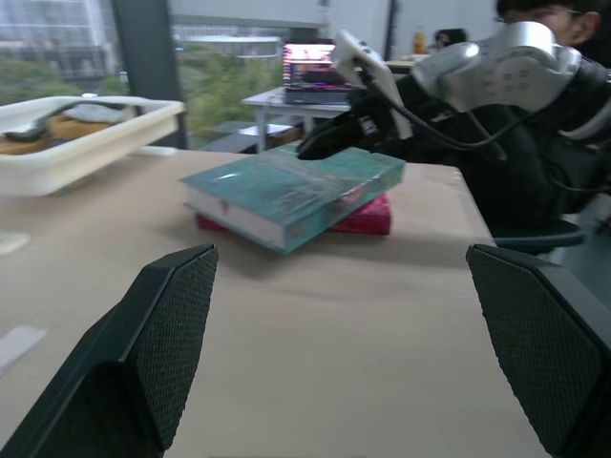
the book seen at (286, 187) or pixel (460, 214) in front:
the book seen at (286, 187)
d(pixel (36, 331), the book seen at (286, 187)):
260 millimetres
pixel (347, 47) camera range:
332 millimetres
